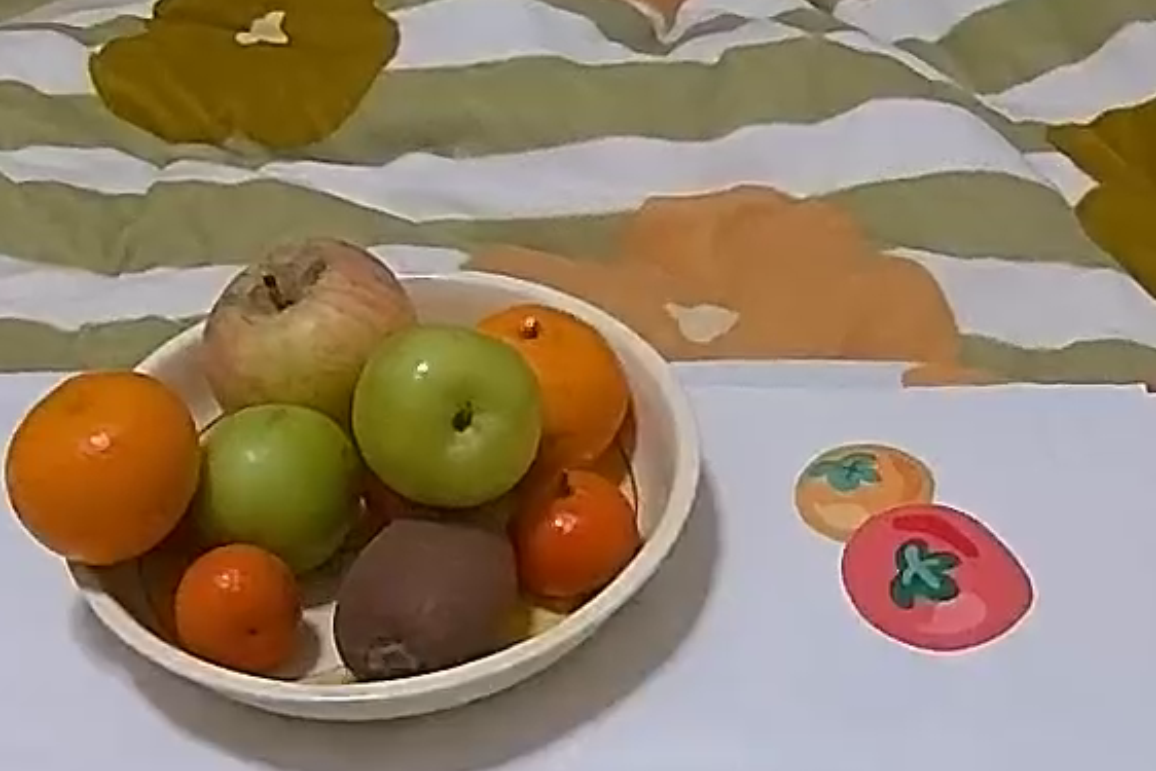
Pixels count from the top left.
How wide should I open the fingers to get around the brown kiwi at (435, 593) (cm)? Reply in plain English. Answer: A gripper closing on the brown kiwi at (435, 593) needs an opening of about 5.0 centimetres.
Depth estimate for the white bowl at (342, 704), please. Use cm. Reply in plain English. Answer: The camera is separated from the white bowl at (342, 704) by 39.9 centimetres.
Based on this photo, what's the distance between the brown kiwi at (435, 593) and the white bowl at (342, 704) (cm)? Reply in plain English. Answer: The white bowl at (342, 704) lies at a distance from the brown kiwi at (435, 593) of about 4.0 centimetres.
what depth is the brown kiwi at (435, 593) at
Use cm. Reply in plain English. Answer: The distance from the camera to the brown kiwi at (435, 593) is 41.5 centimetres.
